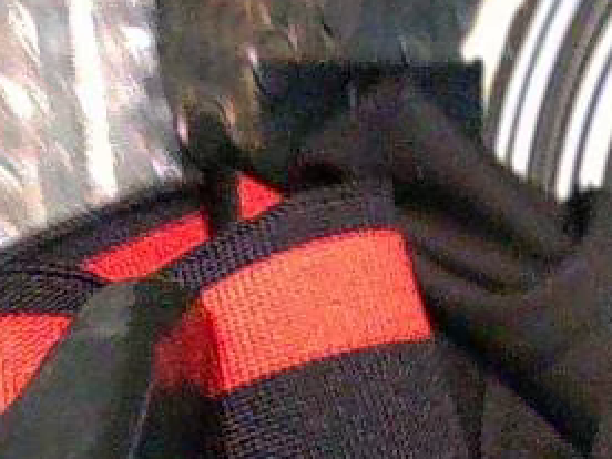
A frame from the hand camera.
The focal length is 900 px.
**Question:** Which is closer: the point at (553, 52), the point at (382, 300)?
**Answer:** point at (382, 300)

**Question:** What's the depth to the point at (313, 231) (metres)?
**Answer:** 0.110

**Question:** Which is the far one, the point at (103, 375) or the point at (320, 273)?
**Answer:** point at (320, 273)

**Question:** depth of the point at (60, 287)
Answer in metres.
**Answer:** 0.111

